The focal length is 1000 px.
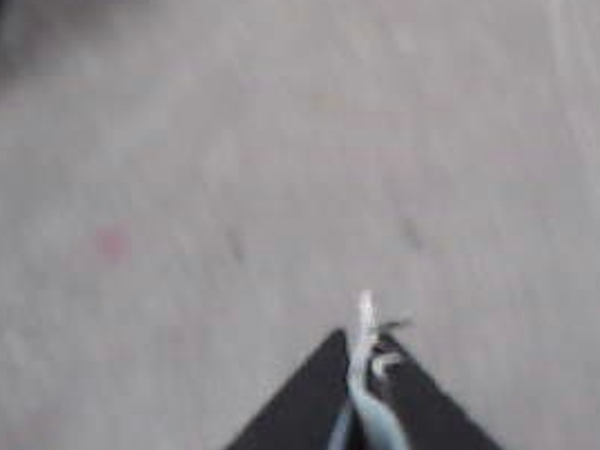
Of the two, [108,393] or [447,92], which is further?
[447,92]

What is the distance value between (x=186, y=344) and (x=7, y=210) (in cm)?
8.3

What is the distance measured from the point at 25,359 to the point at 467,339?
4.59 inches

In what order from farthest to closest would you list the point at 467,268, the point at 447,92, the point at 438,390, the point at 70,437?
the point at 447,92 → the point at 467,268 → the point at 70,437 → the point at 438,390

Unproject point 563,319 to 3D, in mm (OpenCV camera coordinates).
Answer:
(73, 26, 277)

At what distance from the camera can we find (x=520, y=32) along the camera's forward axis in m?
0.396

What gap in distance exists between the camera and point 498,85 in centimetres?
36.7

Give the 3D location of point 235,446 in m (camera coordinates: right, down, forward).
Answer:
(-0.006, 0.021, 0.098)

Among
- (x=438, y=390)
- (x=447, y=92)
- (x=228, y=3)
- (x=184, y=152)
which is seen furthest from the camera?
(x=228, y=3)

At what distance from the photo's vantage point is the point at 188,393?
10.25 inches

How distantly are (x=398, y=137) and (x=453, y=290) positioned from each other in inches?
2.97

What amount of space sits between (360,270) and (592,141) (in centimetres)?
10.3

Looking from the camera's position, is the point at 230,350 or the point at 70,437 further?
the point at 230,350

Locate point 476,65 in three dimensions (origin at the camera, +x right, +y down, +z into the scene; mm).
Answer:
(67, -61, 378)

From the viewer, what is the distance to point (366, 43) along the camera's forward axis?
0.391 m

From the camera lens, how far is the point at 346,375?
0.374 ft

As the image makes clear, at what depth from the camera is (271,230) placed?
1.011 feet

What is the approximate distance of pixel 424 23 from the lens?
403mm

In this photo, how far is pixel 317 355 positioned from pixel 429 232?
18.9 cm

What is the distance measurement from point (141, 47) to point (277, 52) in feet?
0.173

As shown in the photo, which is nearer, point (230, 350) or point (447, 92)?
point (230, 350)

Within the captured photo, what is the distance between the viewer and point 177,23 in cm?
40.6

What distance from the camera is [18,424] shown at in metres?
0.255
